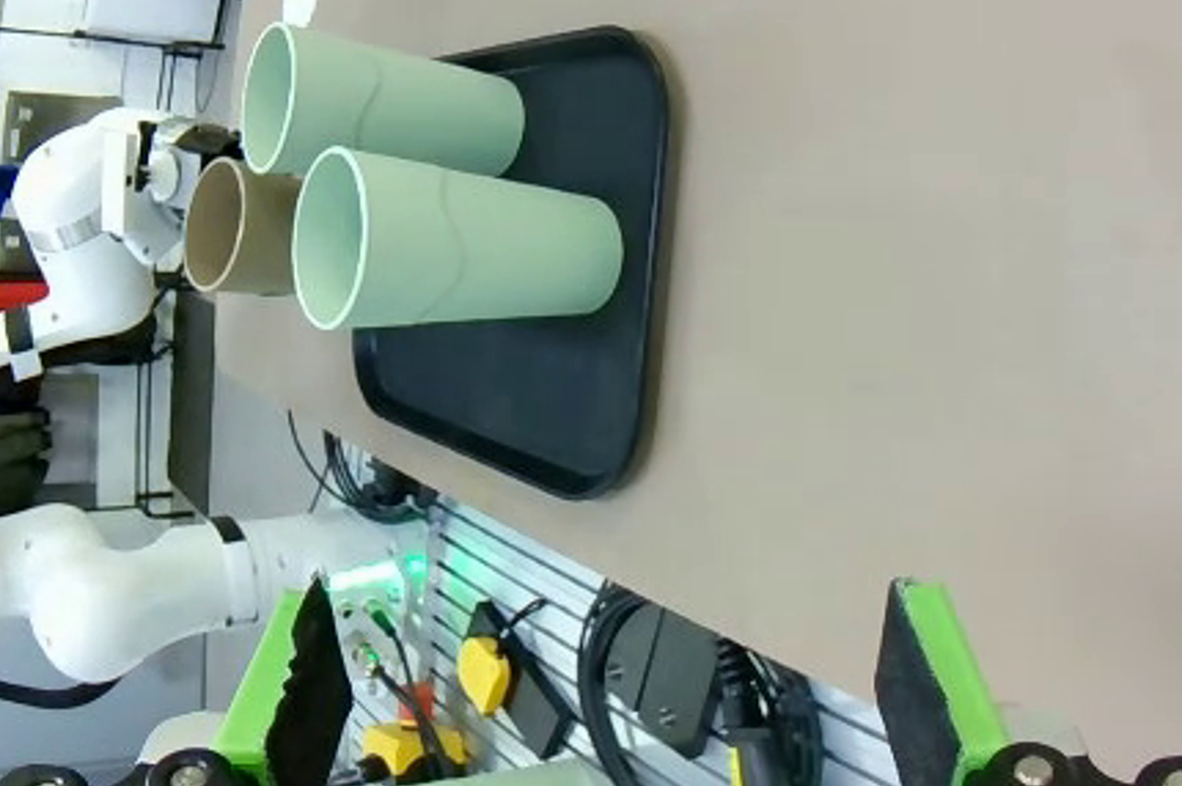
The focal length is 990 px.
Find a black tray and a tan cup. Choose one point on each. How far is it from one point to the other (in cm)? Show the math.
Black tray: pixel (537, 397), depth ~ 59.9 cm
Tan cup: pixel (243, 212), depth ~ 59.4 cm
Offset in the image plane ~ 21.7 cm
Depth offset = 59.9 - 59.4 = 0.5 cm
Distance = sqrt(offset in the image plane**2 + depth offset**2) = sqrt(21.7**2 + 0.5**2) = 21.7 cm
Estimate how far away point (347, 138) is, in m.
0.548
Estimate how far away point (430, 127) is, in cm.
57.9
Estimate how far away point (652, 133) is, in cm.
52.2
